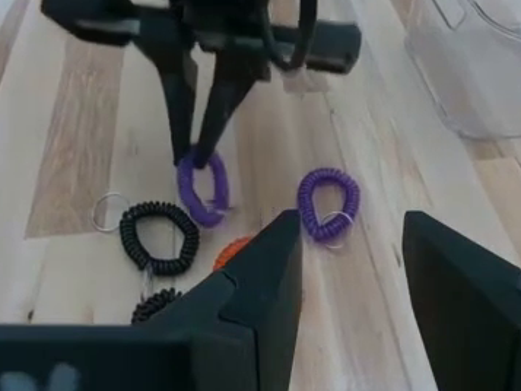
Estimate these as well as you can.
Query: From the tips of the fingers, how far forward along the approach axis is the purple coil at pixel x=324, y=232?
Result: Projected onto the approach axis, the distance from the fingertips to the purple coil at pixel x=324, y=232 comes to 16.7 cm.
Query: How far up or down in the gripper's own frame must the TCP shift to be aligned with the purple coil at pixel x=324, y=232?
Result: For the arm to point straight at the purple coil at pixel x=324, y=232, its up/down shift in gripper coordinates is 10.1 cm down.
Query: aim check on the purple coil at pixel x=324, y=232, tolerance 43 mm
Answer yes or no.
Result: no
